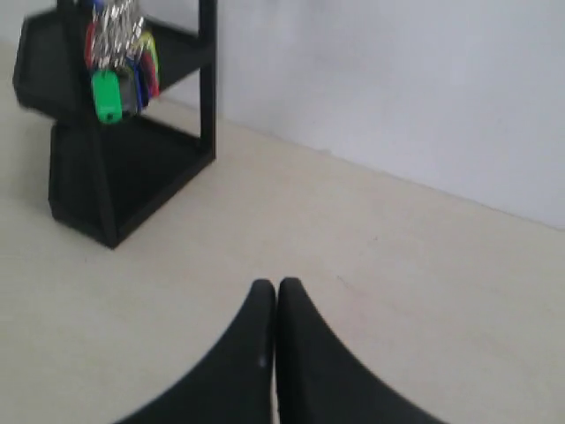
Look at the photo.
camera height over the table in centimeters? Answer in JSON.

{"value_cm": 41.1}

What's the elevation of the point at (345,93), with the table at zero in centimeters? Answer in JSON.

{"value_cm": 11.8}

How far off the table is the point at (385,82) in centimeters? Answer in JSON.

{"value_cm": 15.0}

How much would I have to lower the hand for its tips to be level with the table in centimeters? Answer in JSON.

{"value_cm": 31.0}

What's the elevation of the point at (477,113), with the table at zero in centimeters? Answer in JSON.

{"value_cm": 14.2}

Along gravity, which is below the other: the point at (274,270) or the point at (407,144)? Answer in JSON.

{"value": "point at (274,270)"}

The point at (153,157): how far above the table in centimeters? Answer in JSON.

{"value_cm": 1.6}

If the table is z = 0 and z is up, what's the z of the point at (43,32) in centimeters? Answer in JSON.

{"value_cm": 18.5}

